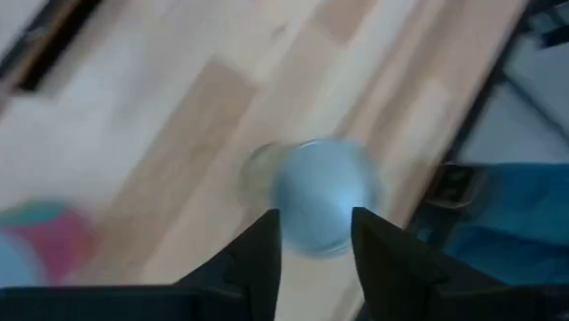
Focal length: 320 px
Query: What's the camera depth reading for point [254, 313]? Give it in cm. Number only.
Result: 6.1
Query: Can you tell how far point [481, 19] is from the camera? Give it in cm. Number only.
Result: 32.4
Query: Estimate the distance between the camera and point [102, 83]. Give it in cm. Number only.
Result: 22.8
Query: From the camera, how far is point [23, 158]? Give it in cm. Number only.
Result: 21.6
Query: In this picture, how far from the camera is point [124, 242]? Give it in cm. Number only.
Result: 23.4
Query: Checking: how far is point [359, 19] from my camera right now? Give it in cm. Number only.
Result: 28.4
Query: In this picture, how far from the camera is point [508, 32]? Give it in cm. Number only.
Result: 33.5
Query: From point [508, 32], how far is point [359, 19]? Give it in cm. Number only.
Result: 17.9
